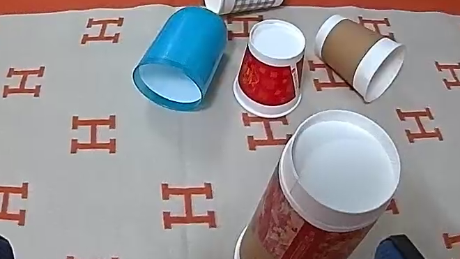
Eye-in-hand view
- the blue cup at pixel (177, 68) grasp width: 7.0cm.
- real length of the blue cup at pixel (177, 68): 11.4cm.
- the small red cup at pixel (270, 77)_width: 6.0cm.
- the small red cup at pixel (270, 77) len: 9.9cm.
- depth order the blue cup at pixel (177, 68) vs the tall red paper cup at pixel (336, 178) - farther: The blue cup.
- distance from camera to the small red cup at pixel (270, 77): 40.4cm.
